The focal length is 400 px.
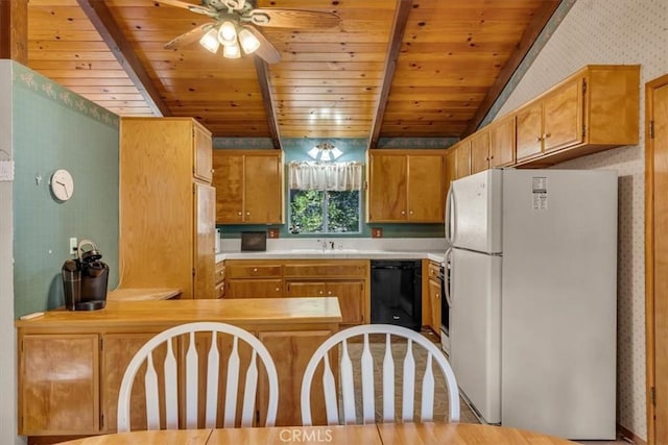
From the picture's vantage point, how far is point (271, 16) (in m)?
2.25

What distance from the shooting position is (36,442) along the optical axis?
2.09m

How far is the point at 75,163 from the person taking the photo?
2541 mm

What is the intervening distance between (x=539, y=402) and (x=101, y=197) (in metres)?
3.13

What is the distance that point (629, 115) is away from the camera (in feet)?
7.54

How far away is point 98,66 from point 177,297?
8.03 ft

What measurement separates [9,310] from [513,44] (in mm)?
4210

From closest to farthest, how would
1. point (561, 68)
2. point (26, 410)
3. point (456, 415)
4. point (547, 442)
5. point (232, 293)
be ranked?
point (547, 442) → point (456, 415) → point (26, 410) → point (561, 68) → point (232, 293)

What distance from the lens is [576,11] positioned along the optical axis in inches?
115

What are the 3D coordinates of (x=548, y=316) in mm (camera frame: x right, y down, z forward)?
(1266, 555, 2354)

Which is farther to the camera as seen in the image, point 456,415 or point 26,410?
point 26,410

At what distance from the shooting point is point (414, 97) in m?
4.36

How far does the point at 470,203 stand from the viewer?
8.84 feet

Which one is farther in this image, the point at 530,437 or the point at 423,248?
the point at 423,248

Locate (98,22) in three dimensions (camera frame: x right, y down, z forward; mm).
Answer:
(-1910, -1626, 3234)

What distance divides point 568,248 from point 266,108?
3235 mm

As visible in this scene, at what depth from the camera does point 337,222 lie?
5293mm

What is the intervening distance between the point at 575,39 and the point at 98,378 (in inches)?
148

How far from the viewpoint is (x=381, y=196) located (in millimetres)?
4898

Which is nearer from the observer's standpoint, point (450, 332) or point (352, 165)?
point (450, 332)

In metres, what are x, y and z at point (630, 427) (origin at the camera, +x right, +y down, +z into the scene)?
(1.74, 1.20, 2.33)

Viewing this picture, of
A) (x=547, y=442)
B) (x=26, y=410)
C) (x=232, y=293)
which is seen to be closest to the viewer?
(x=547, y=442)

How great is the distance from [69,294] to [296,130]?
3.41m
